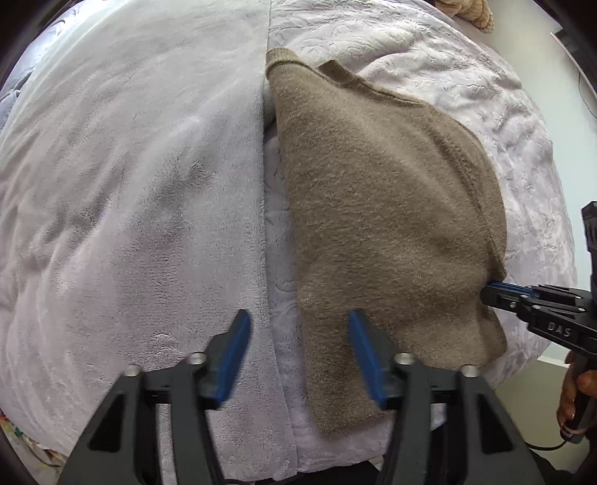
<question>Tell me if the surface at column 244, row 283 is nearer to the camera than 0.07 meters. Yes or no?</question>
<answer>No.</answer>
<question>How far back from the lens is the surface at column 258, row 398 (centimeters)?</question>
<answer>13.0 centimeters.</answer>
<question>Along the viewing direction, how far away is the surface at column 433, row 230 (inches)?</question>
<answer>5.0 inches.</answer>
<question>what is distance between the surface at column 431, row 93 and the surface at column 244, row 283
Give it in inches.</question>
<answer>11.6 inches.</answer>
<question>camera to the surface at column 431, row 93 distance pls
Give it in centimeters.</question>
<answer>19.4 centimeters.</answer>
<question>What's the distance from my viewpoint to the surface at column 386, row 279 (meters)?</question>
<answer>0.117 meters.</answer>
